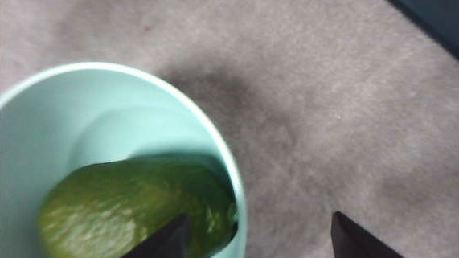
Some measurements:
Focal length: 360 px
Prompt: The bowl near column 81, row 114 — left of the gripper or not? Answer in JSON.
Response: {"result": true}

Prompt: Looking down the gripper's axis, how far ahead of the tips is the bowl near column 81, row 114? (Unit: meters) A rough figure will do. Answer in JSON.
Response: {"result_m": 0.06}

